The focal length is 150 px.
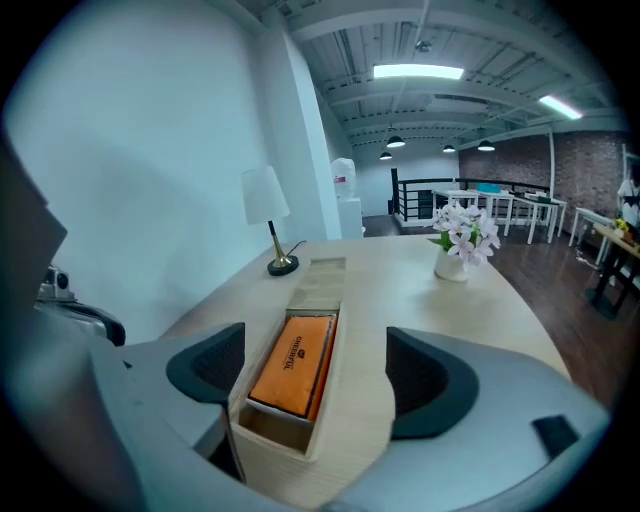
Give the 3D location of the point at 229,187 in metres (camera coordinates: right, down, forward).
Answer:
(-0.412, -0.308, 0.607)

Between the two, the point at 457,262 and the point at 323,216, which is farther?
the point at 323,216

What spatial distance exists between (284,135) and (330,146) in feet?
7.349

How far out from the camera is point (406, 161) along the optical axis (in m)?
4.008

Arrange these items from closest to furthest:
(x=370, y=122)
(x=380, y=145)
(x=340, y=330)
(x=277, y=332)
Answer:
(x=340, y=330) < (x=277, y=332) < (x=370, y=122) < (x=380, y=145)

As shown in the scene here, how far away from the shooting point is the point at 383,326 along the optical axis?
28.0 centimetres

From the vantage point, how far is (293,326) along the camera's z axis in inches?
9.12

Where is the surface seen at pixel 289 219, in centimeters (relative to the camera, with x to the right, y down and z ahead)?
(-22.4, -26.6, 113.2)

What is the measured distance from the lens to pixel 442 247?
34.9 centimetres

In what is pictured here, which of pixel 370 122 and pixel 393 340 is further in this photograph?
pixel 370 122

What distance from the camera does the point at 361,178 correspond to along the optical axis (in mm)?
4743

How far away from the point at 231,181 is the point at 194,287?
494mm

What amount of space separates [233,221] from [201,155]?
31.9 cm

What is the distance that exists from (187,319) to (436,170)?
6.171m

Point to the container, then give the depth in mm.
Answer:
[318, 290], 318 mm

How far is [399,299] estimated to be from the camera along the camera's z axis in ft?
1.099

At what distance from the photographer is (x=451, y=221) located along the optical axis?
29.3cm

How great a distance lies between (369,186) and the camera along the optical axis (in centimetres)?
471.4

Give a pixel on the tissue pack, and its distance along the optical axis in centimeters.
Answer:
[294, 363], 17.0 centimeters
